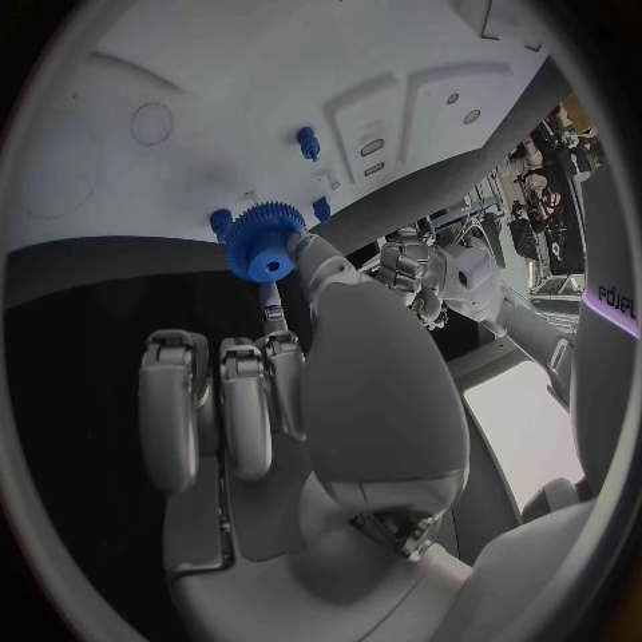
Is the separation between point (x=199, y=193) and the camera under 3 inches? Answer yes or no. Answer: No
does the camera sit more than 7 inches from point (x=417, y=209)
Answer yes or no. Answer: Yes
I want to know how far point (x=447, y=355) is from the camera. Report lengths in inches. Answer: 102.3 inches
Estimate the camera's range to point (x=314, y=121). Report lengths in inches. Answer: 4.0 inches
